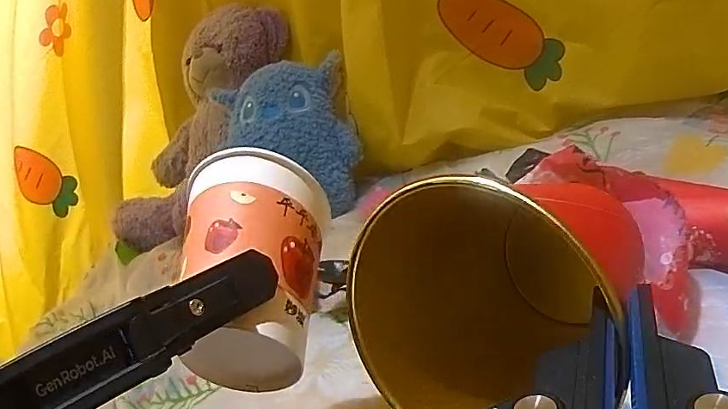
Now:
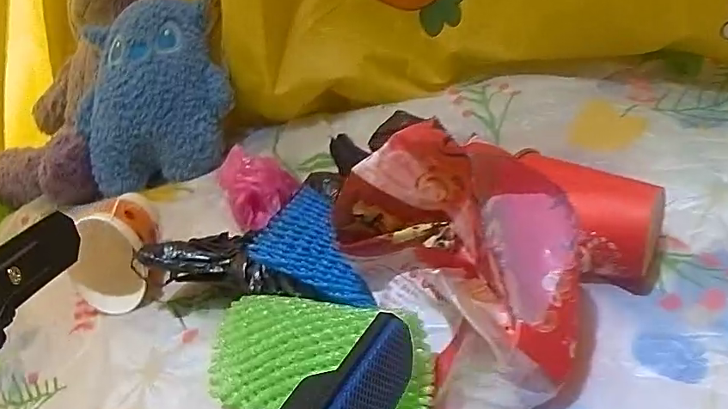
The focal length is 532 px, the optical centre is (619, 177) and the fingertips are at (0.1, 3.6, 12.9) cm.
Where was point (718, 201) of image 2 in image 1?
out of view
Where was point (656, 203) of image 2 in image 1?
out of view
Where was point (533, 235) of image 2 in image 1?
[651, 227]
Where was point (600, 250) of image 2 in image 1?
[700, 241]
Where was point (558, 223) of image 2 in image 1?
[669, 217]
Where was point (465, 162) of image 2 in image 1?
[601, 176]
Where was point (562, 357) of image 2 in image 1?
[679, 309]
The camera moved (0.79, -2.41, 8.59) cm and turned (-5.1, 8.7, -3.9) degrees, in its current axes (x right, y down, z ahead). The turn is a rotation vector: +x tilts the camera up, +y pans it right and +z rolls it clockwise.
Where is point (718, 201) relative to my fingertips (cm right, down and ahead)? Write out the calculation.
In image 1: out of view, so can't triangulate
Estimated depth ≈ 34.3 cm
Right of the camera = (x - centre x) × depth / focal length = (718 - 619) × 34.3 / 532 = 6.4 cm
Down from the camera = (y - centre y) × depth / focal length = (201 - 177) × 34.3 / 532 = 1.5 cm
From the fingertips = (right, down, depth) - fingertips = (6.4, 1.5, 34.3) - (0.1, 3.6, 12.9) = (6.3, -2.1, 21.4) cm
Would closing now pinch that exact spot? no
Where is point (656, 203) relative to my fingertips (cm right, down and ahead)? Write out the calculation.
In image 1: out of view, so can't triangulate
Estimated depth ≈ 27.4 cm
Right of the camera = (x - centre x) × depth / focal length = (656 - 619) × 27.4 / 532 = 1.9 cm
Down from the camera = (y - centre y) × depth / focal length = (203 - 177) × 27.4 / 532 = 1.3 cm
From the fingertips = (right, down, depth) - fingertips = (1.9, 1.3, 27.4) - (0.1, 3.6, 12.9) = (1.8, -2.3, 14.5) cm
Would closing now pinch that exact spot? no
